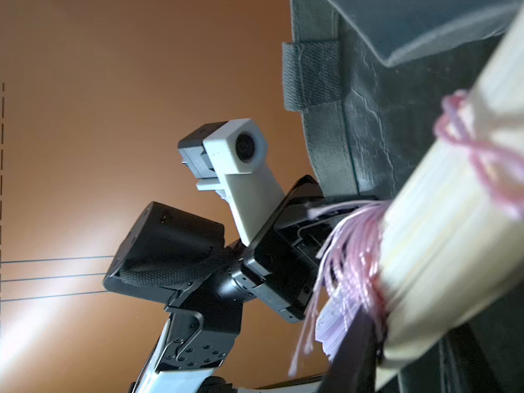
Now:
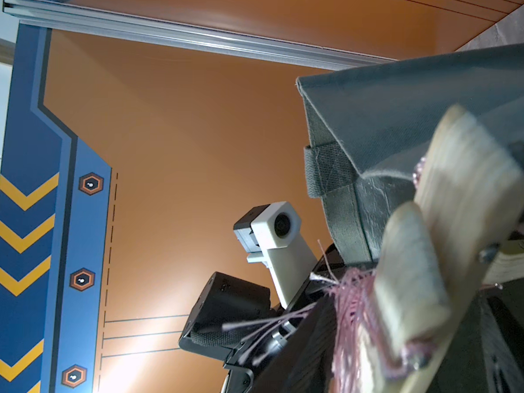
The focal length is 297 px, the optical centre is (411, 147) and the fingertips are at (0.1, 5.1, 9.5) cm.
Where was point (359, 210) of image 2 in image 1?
[348, 133]
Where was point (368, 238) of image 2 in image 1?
[356, 168]
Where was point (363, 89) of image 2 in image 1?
out of view
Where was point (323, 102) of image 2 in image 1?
out of view
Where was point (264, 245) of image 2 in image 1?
[222, 170]
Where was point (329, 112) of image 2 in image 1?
out of view
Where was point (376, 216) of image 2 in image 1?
[367, 142]
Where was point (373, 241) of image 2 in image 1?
[362, 170]
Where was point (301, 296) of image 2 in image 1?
[268, 233]
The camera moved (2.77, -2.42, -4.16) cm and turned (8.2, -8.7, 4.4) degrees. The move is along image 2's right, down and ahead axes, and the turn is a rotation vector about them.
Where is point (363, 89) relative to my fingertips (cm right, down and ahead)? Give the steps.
In image 1: out of view, so can't triangulate
Depth by eye ≈ 21.3 cm
Right of the camera ≈ -3.4 cm
Down from the camera ≈ -3.9 cm
From the fingertips = (right, down, depth) - fingertips = (-3.4, -3.9, 21.3) - (0.1, 5.1, 9.5) = (-3.5, -9.0, 11.8) cm
Between the fingers? no
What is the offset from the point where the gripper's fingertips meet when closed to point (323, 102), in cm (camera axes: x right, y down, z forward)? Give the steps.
In image 1: out of view, so can't triangulate
Depth by eye ≈ 19.6 cm
Right of the camera ≈ -5.8 cm
Down from the camera ≈ -2.7 cm
From the fingertips = (right, down, depth) - fingertips = (-5.8, -2.7, 19.6) - (0.1, 5.1, 9.5) = (-5.9, -7.8, 10.1) cm
Between the fingers? no
